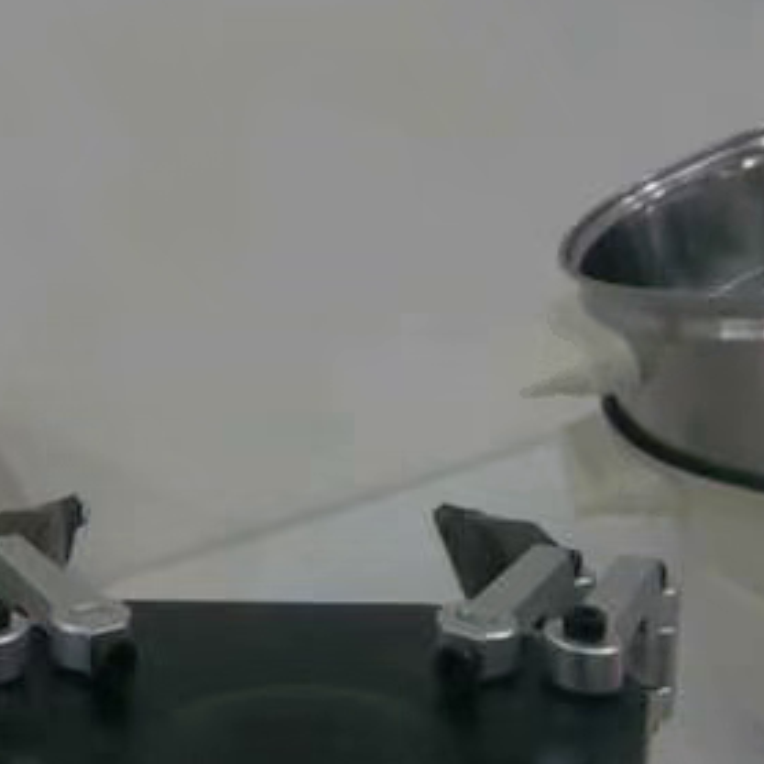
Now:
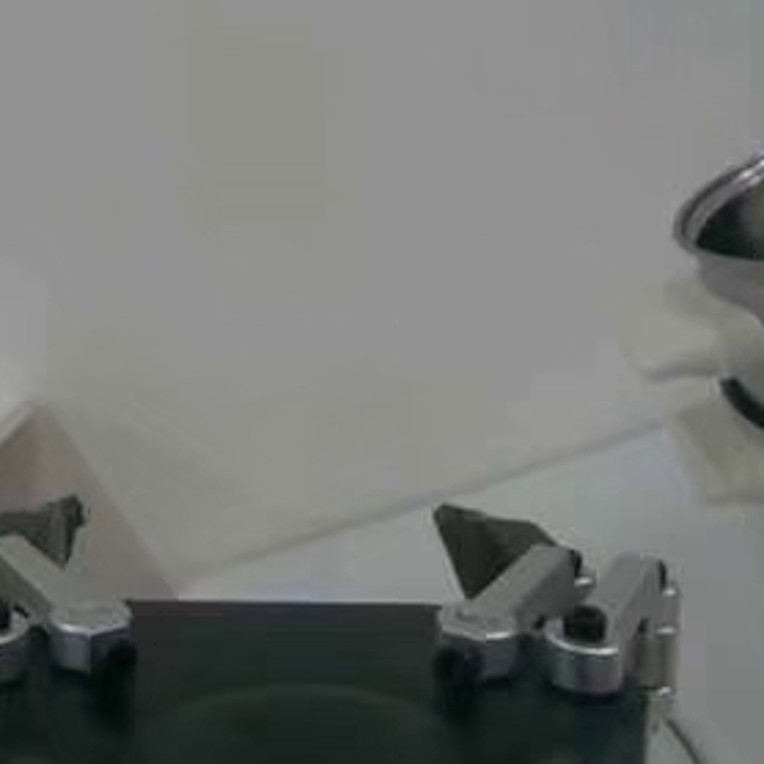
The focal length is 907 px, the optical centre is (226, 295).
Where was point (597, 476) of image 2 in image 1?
[505, 484]
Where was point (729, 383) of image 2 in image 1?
[608, 400]
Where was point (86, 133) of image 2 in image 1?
[11, 139]
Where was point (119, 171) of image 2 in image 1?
[44, 178]
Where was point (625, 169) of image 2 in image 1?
[534, 187]
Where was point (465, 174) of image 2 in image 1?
[383, 189]
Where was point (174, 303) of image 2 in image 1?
[97, 310]
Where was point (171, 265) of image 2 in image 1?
[95, 272]
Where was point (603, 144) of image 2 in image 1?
[514, 162]
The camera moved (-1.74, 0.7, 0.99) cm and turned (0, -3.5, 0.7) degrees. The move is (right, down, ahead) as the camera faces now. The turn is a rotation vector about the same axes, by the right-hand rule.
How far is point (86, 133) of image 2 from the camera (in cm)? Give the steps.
Same point in image 1: (11, 139)
Lens distortion: small
Without the rotation = (11, 139) rotated by (0, 3.5, -0.7) degrees = (67, 143)
Disparity in x = 67 − 86 = -19 px
Pixels from centre = 67 − 226 = -159 px
Depth = (focal length × move right − pixels from centre × move ahead) / disparity = (907 × (-1.74) − (-159) × 0.99) / (-19) = (-1578.18 − (-157.41)) / (-19) = -1420.77 / (-19) = 74.8 cm
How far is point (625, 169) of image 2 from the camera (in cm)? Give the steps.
Same point in image 1: (534, 187)
Lens distortion: small
Without the rotation = (534, 187) rotated by (0, 3.5, -0.7) degrees = (596, 180)
Disparity in x = 596 − 625 = -29 px
Pixels from centre = 596 − 226 = 370 px
Depth = (focal length × move right − pixels from centre × move ahead) / disparity = (907 × (-1.74) − 370 × 0.99) / (-29) = (-1578.18 − 366.3) / (-29) = -1944.48 / (-29) = 67.1 cm
